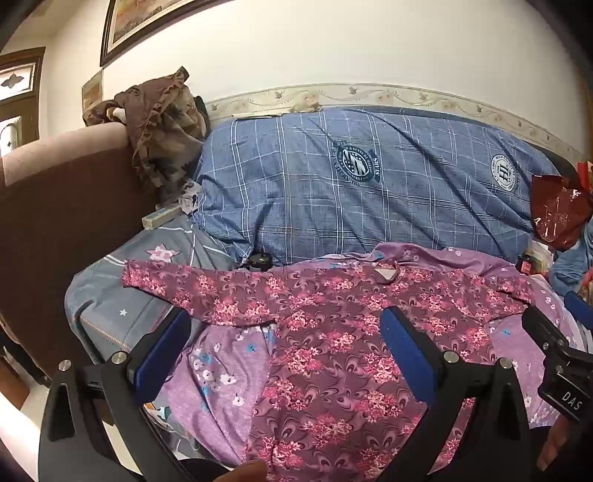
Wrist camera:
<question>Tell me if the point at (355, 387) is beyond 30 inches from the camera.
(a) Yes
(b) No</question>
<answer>b</answer>
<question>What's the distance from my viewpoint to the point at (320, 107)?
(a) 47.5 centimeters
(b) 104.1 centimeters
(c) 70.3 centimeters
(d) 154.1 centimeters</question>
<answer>c</answer>
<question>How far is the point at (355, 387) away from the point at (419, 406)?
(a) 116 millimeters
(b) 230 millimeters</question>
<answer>a</answer>
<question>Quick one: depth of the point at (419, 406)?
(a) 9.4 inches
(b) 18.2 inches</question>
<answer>a</answer>
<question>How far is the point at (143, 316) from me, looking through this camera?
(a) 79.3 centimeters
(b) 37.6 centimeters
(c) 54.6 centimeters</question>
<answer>b</answer>
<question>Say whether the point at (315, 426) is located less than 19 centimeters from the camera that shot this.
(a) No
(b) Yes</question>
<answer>a</answer>
